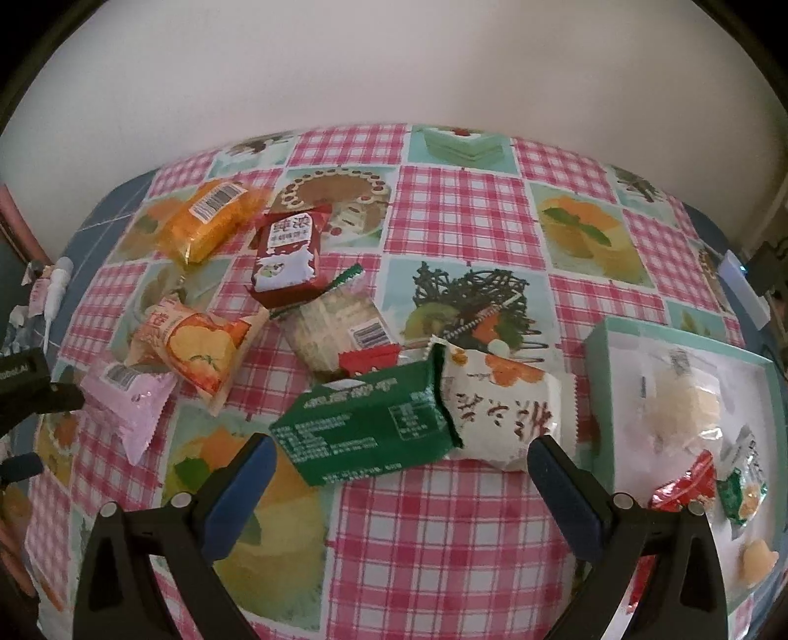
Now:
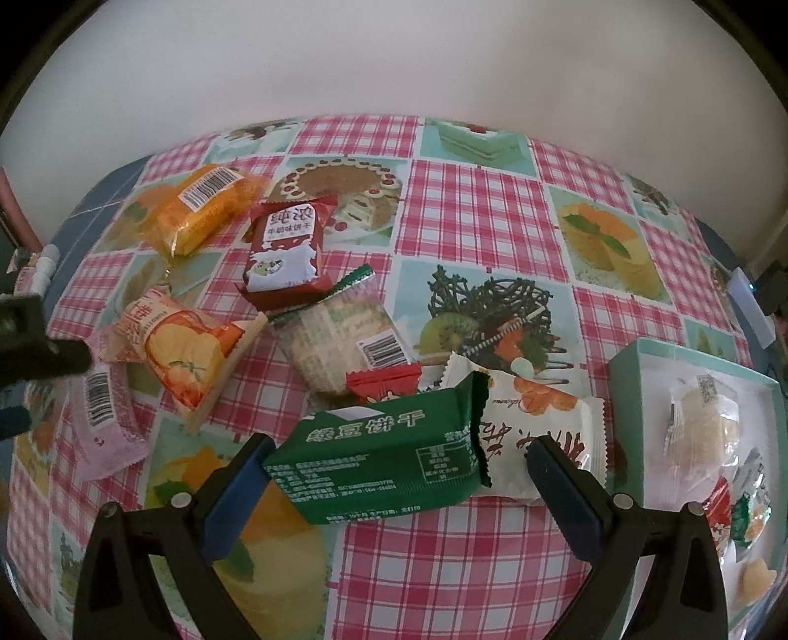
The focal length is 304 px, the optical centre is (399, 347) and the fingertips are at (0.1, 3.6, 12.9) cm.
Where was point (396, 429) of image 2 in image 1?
[374, 394]
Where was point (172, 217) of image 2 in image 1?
[184, 229]
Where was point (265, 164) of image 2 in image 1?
[266, 177]
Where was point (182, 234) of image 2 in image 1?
[195, 243]
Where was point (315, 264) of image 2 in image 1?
[313, 265]
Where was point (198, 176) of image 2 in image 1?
[205, 191]
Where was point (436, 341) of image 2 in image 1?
[419, 328]
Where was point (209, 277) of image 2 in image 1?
[221, 281]
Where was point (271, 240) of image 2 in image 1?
[274, 246]
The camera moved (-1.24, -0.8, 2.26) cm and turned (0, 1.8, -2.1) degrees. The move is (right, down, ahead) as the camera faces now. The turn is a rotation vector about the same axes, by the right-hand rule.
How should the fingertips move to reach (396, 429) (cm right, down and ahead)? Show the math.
Match in image 1: (374, 394)
Lens distortion: small
With the camera's turn undone = (374, 394) rotated by (0, -1.8, 2.1) degrees = (363, 393)
Shift in y = 393 - 429 = -36 px
Pixels from centre = 393 - 347 = 46 px
Depth = (focal length · move down - pixels from centre · move ahead) / shift = (304 · (-0.8) - 46 · 2.26) / (-36) = (-243.2 - 103.96) / (-36) = -347.16 / (-36) = 9.6 cm
Right of the camera = (x - centre x) · depth / focal length = (396 - 399) · 9.6 / 304 = -0.1 cm
Down from the camera = (y - centre y) · depth / focal length = (429 - 347) · 9.6 / 304 = 2.6 cm
From the fingertips = (right, down, depth) - fingertips = (-0.1, 2.6, 9.6) - (0.1, 3.6, 12.9) = (-0.2, -1.0, -3.3) cm
Is that point where the fingertips would close? maybe
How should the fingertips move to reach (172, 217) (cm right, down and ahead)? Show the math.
Match in image 1: (184, 229)
Lens distortion: too large to triangulate
Depth by eye ≈ 15.5 cm
Right of the camera ≈ -16.0 cm
Down from the camera ≈ -9.1 cm
From the fingertips = (right, down, depth) - fingertips = (-16.0, -9.1, 15.5) - (0.1, 3.6, 12.9) = (-16.1, -12.7, 2.6) cm
Is that point where the fingertips would close? no
